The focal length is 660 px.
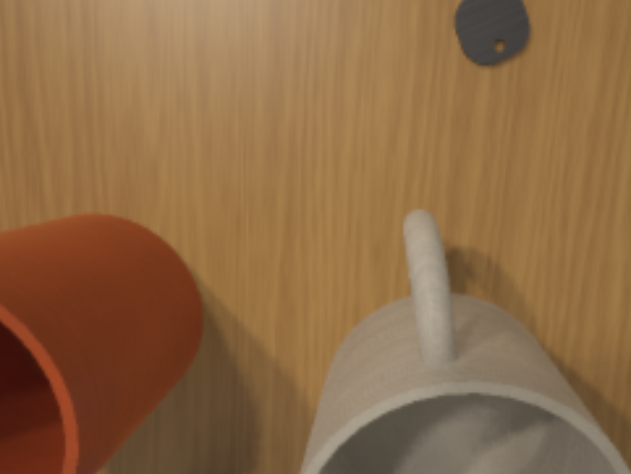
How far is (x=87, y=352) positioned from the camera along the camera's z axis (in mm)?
166

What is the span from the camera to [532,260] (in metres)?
0.240

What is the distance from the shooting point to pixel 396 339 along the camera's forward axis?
7.81 inches

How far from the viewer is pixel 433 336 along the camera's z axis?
16.2cm

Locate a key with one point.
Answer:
[485,6]

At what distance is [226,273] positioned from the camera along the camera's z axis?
25.4 cm

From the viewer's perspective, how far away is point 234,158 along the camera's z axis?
247 millimetres

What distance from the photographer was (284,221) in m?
0.249
